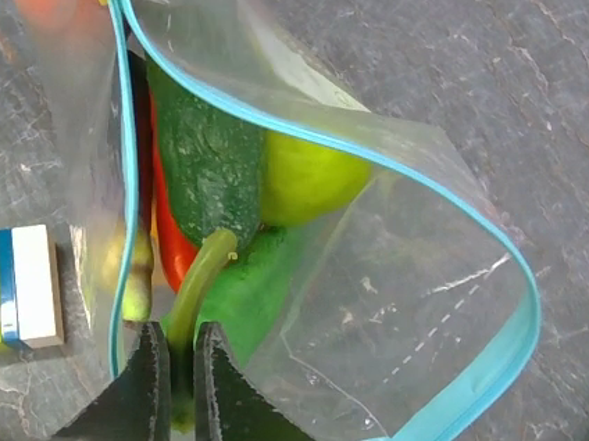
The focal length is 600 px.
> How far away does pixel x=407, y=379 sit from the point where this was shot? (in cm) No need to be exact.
37cm.
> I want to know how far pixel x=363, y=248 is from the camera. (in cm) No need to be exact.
39cm.
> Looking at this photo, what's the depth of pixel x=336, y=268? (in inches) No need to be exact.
15in.
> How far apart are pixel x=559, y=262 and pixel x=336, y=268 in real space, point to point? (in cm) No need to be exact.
15cm.
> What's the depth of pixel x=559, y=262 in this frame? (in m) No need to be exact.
0.41m.
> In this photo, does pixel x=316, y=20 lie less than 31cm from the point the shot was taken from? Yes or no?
No.
